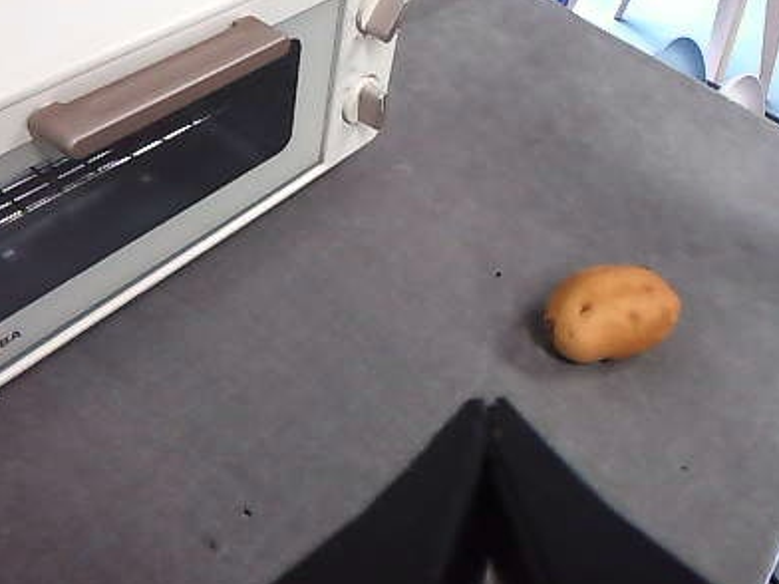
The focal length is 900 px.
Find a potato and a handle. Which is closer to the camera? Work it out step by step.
Potato: pixel (611, 310), depth ≈ 58.0 cm
Handle: pixel (80, 126), depth ≈ 38.8 cm
Comparison: 38.8 < 58.0
Answer: handle
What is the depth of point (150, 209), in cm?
50.2
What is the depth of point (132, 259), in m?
0.514
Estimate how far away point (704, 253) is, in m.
0.719
